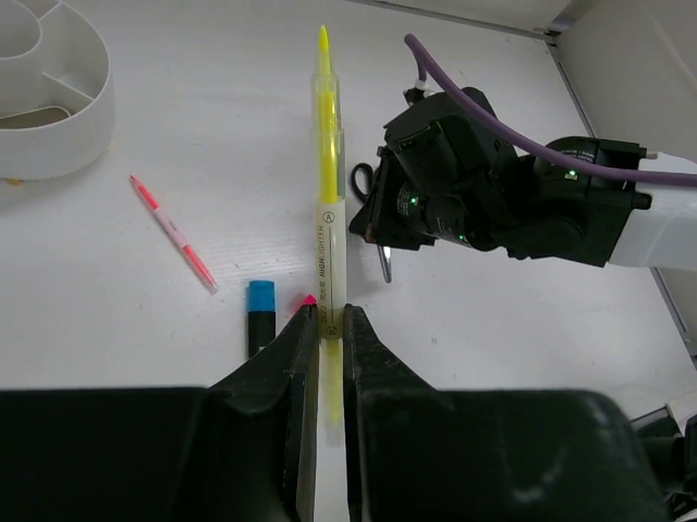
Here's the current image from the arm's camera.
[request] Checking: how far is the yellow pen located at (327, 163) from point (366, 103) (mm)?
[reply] 511 millimeters
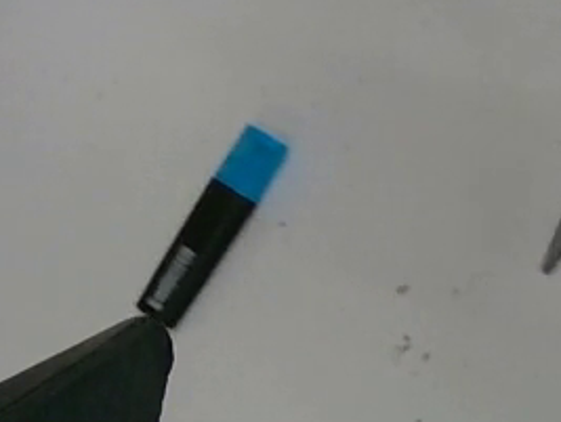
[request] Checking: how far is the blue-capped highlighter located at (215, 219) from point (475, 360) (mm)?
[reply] 141 millimeters
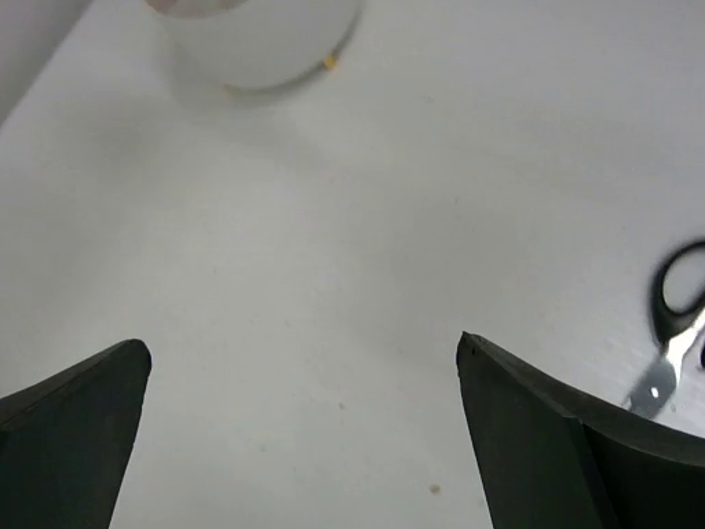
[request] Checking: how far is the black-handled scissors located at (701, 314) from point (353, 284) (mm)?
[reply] 189 millimeters
